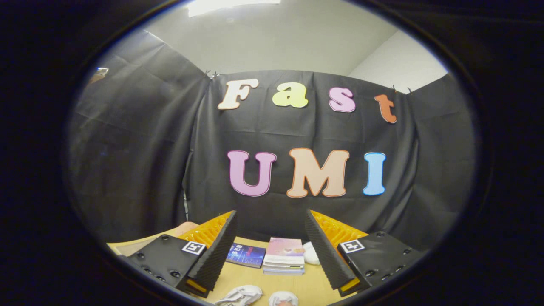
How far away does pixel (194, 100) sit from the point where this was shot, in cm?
I'd say 88.0 centimetres.
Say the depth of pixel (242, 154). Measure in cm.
Approximately 82.7 centimetres.
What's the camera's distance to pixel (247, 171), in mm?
About 813 millimetres.
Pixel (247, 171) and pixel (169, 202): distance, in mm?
About 597 millimetres.
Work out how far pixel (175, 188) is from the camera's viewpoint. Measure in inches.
Depth: 29.8 inches.
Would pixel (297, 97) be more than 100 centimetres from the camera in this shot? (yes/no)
no
